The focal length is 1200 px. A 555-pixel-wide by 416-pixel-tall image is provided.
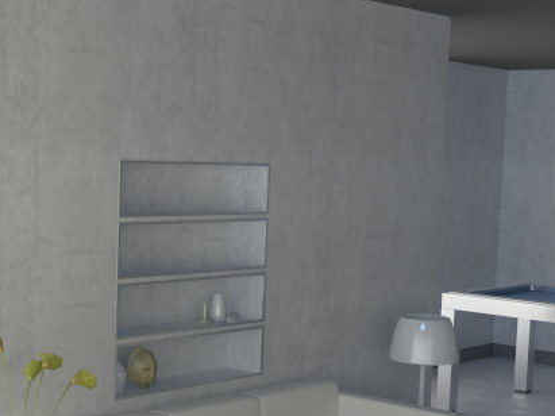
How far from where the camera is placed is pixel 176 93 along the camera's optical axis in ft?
16.6

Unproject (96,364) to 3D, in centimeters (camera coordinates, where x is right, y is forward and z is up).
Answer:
(-73, 480, -63)

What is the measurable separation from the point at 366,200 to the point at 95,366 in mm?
1935

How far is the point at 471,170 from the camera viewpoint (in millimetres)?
10107

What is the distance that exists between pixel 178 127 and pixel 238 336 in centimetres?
115

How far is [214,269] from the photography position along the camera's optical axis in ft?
17.7

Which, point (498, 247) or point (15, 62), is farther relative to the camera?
point (498, 247)

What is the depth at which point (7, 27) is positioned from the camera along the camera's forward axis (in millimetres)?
4375

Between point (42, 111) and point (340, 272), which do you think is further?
point (340, 272)

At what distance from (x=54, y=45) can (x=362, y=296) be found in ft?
7.68

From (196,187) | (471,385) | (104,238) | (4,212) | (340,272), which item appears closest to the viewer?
(4,212)

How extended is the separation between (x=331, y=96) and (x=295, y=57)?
1.10 ft

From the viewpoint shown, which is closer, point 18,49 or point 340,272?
point 18,49

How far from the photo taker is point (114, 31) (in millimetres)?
4773

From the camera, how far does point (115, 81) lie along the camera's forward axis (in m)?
4.79

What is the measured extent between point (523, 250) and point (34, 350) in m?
6.58

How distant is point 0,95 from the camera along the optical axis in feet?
14.3

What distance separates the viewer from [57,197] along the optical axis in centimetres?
459

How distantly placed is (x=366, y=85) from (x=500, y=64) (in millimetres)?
4009

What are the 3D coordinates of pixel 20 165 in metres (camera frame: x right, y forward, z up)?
(-0.96, 4.46, 0.16)

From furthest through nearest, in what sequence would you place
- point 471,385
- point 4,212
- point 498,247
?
point 498,247 → point 471,385 → point 4,212

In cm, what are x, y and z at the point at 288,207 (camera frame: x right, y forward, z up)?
(5, 568, 0)

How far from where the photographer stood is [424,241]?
21.7 feet
